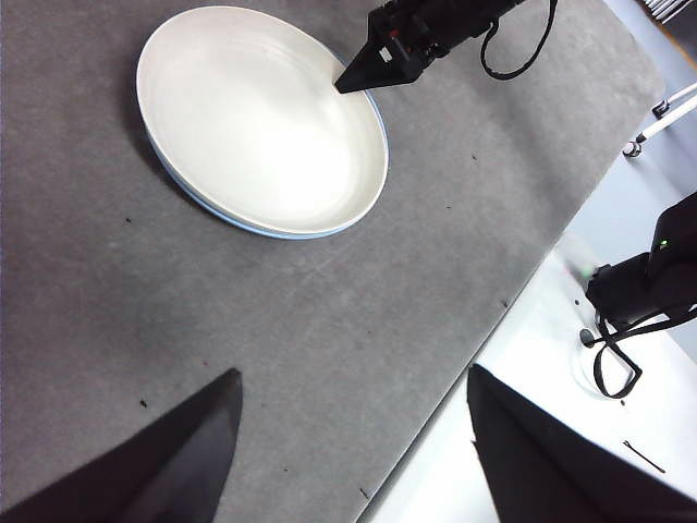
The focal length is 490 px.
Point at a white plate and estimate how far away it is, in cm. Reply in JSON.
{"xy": [281, 155], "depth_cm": 41.2}
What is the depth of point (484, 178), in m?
0.52
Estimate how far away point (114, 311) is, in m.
0.31
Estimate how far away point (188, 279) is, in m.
0.34
